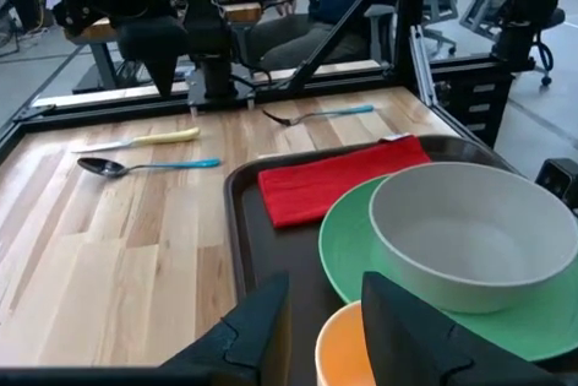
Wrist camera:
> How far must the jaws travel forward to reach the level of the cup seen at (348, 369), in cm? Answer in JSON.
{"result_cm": 13.0}
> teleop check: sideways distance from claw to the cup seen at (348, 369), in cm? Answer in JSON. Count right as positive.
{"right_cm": 2.7}
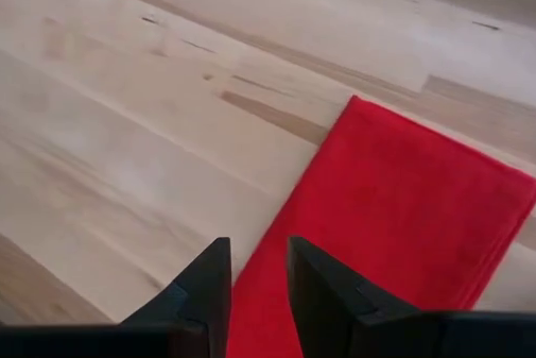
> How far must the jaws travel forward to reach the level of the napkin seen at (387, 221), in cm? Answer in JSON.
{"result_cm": 8.8}
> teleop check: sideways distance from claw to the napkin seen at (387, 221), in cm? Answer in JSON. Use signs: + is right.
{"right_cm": 8.6}
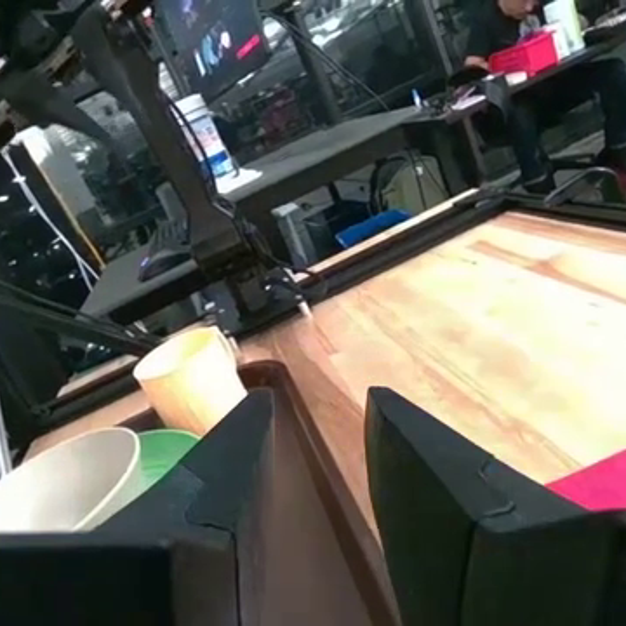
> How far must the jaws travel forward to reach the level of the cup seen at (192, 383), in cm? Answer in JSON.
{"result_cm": 35.9}
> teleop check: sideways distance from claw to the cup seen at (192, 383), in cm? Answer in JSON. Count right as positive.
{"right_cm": -7.6}
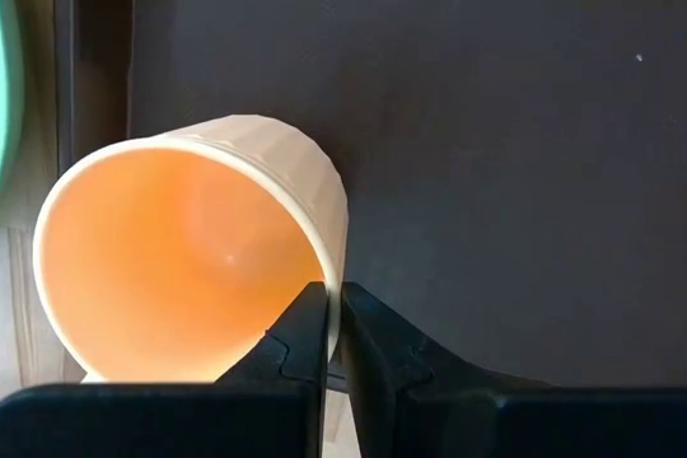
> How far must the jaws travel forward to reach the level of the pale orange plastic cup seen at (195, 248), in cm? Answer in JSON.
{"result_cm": 5.4}
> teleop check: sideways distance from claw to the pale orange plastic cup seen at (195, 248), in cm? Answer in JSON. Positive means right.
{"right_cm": -5.1}
